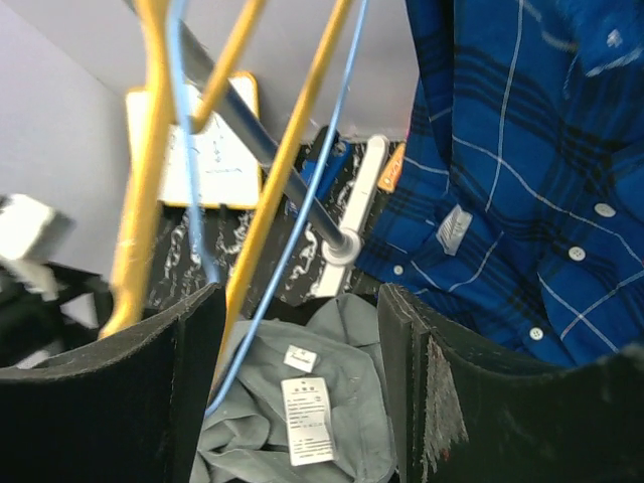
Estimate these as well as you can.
Query: In terms of depth, which comes first from the camera: pixel (315, 232) or pixel (494, 436)?
Result: In this photo, of pixel (315, 232) and pixel (494, 436), the one closer to the camera is pixel (494, 436).
Query: How far away does pixel (384, 158) sit from the point where this was shot? Report lengths in millimetres.
Result: The camera depth at pixel (384, 158) is 599 millimetres.
Query: Pixel (301, 348) is it farther from camera than pixel (495, 91)? Write 1 for yes and 0 for no.
Result: 1
Query: Quick check: how far is pixel (384, 158) from pixel (271, 119)? Report lengths in millimetres.
Result: Straight-line distance, pixel (384, 158) to pixel (271, 119): 230 millimetres.
Query: Pixel (271, 119) and pixel (126, 408): which is further from the camera?
Result: When pixel (271, 119) and pixel (126, 408) are compared by camera distance, the farther is pixel (271, 119).
